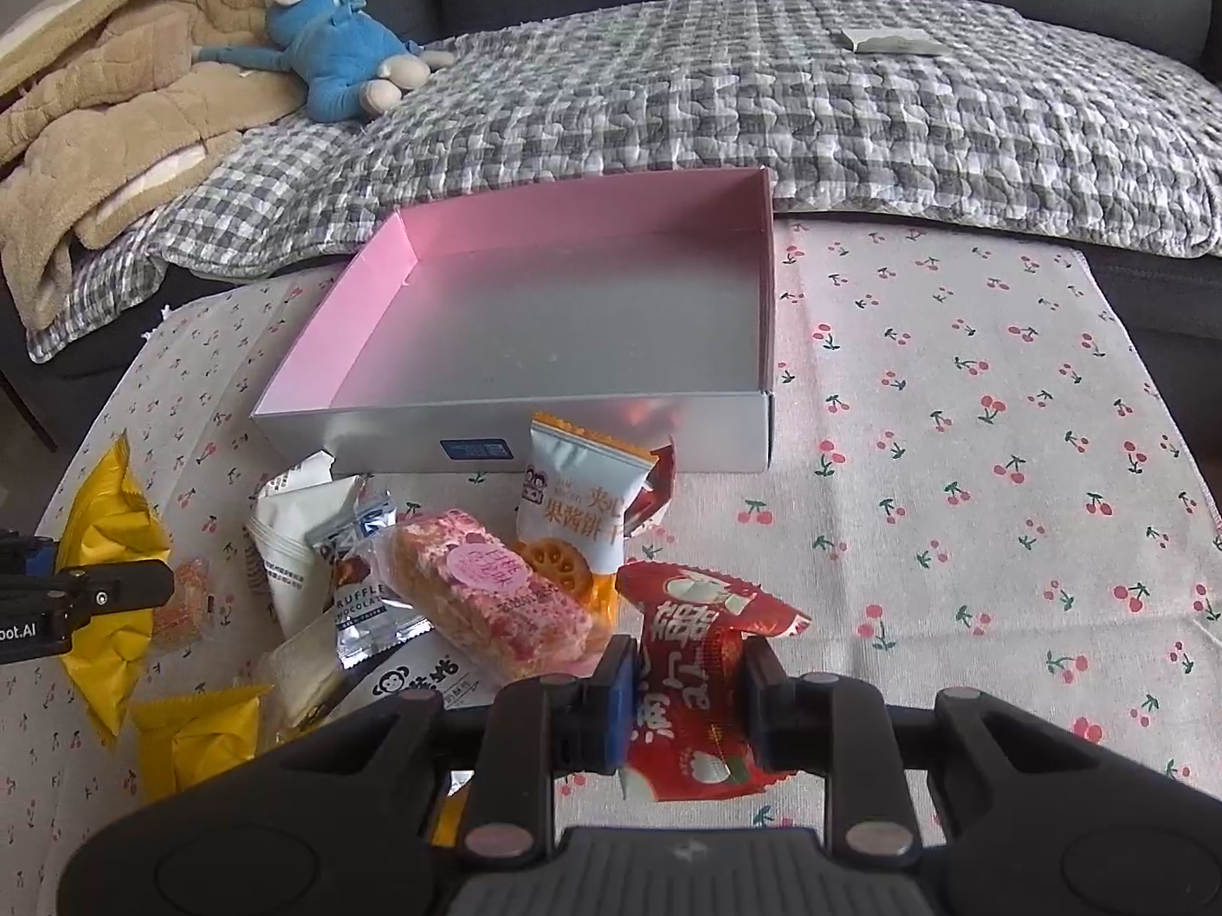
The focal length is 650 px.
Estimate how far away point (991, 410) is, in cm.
27.9
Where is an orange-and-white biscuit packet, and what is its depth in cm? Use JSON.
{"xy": [585, 479], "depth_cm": 21.0}
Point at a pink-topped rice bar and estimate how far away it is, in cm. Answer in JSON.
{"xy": [526, 627], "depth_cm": 18.8}
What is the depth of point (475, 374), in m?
0.330
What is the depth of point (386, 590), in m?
0.208
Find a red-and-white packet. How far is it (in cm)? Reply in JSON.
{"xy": [690, 752], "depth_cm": 12.5}
